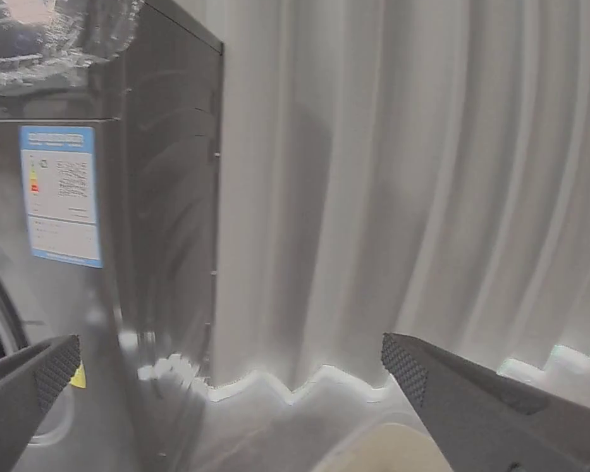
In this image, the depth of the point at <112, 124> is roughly 0.20 metres.
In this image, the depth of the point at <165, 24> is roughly 0.25 metres.
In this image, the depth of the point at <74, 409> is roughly 0.30 metres.
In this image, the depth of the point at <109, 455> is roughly 0.33 metres.
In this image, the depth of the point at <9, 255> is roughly 0.22 metres.
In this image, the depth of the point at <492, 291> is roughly 0.81 metres.
